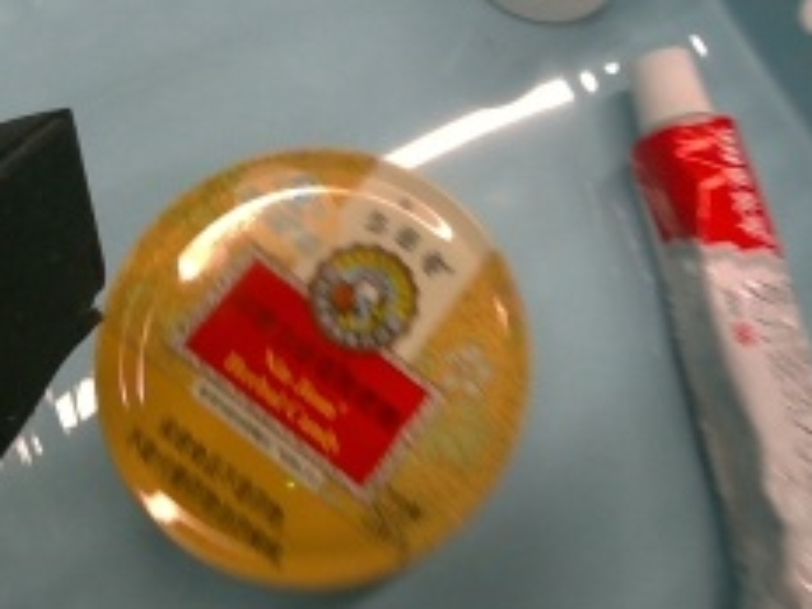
Let's figure out how wide the tin is. Measure in metres. Return JSON.
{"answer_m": 0.069}
Can you tell how far the tin is from the camera? Measure in metres. Return JSON.
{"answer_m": 0.122}
